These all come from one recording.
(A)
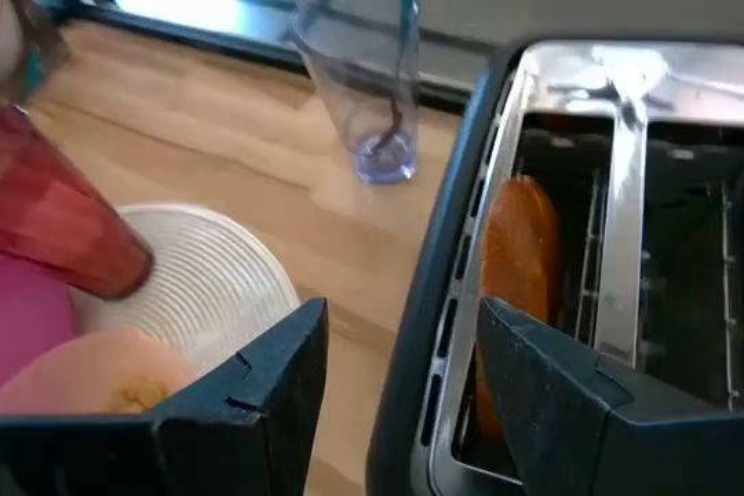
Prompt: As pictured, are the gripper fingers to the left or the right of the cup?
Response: right

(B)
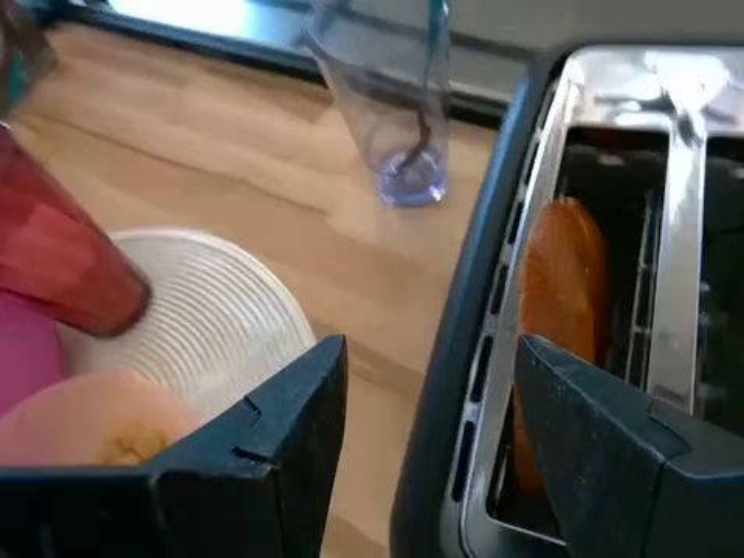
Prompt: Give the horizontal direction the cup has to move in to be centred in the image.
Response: right

